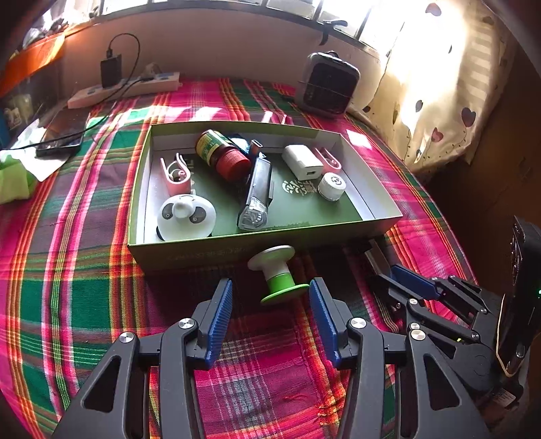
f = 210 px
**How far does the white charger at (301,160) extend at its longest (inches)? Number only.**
1.8

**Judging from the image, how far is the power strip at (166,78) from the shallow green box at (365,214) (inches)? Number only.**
16.8

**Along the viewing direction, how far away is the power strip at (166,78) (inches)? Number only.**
11.5

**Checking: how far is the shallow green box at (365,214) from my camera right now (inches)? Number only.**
8.7

